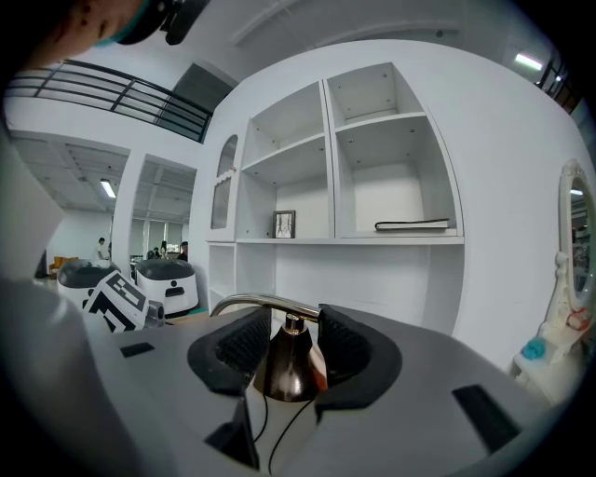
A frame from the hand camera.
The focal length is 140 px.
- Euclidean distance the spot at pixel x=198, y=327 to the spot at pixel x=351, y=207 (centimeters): 47.4
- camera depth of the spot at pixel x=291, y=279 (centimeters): 68.3
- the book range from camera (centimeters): 22.1
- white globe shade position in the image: White globe shade not visible.
